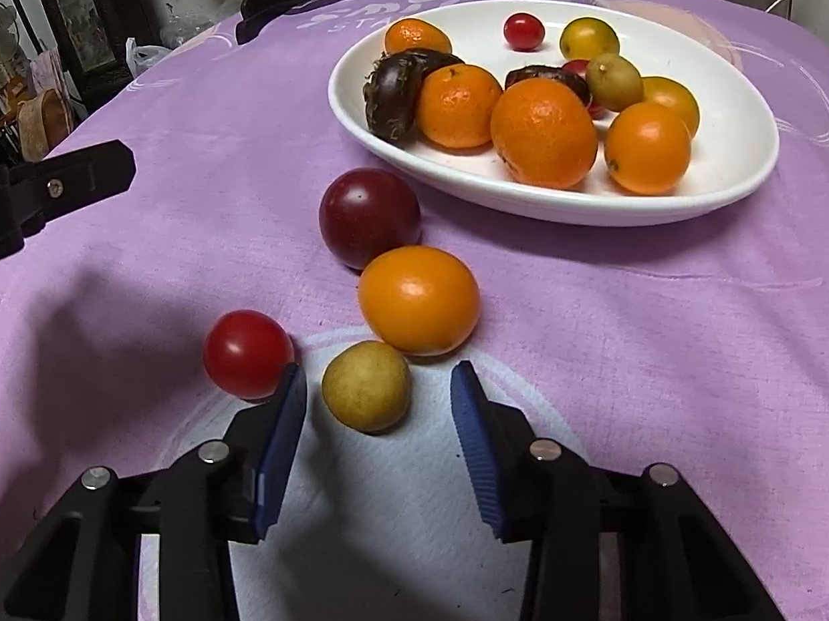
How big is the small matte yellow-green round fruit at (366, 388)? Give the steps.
Real size ≈ 2.7 cm
Endpoints: (366, 340), (366, 434)
Size in pixels = 434 - 340 = 94 px
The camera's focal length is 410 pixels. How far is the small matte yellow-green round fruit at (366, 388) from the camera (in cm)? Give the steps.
Depth = focal length · real size / size in pixels = 410 · 2.7 / 94 = 11.8 cm
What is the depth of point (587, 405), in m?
0.11
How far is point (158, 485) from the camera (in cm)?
6.8
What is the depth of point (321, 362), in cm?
14.0
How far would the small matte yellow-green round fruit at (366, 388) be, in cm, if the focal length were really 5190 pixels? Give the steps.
Depth = focal length · real size / size in pixels = 5190 · 2.7 / 94 = 149.1 cm
